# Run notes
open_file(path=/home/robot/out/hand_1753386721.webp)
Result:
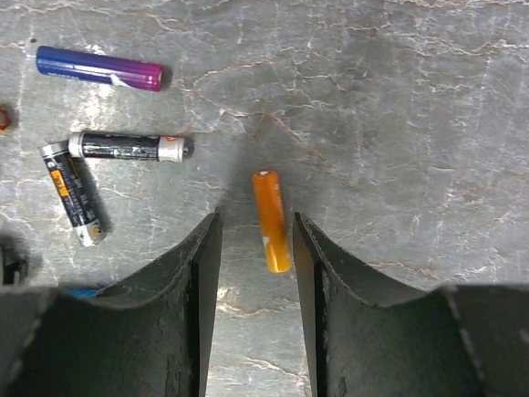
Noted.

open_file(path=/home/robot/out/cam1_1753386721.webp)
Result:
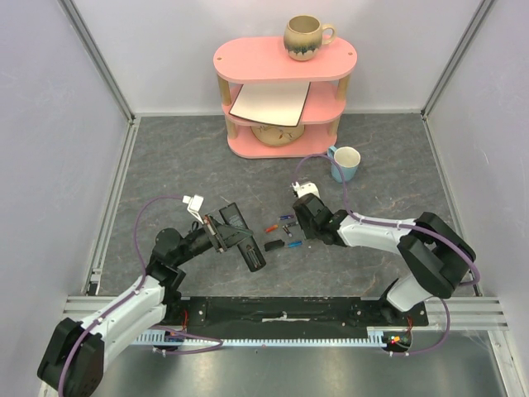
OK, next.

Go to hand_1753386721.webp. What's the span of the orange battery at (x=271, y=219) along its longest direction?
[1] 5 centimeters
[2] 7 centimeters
1
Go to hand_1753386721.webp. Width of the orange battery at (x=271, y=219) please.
1 centimeter
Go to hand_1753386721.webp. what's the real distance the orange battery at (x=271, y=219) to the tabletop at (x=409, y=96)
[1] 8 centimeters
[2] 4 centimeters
1
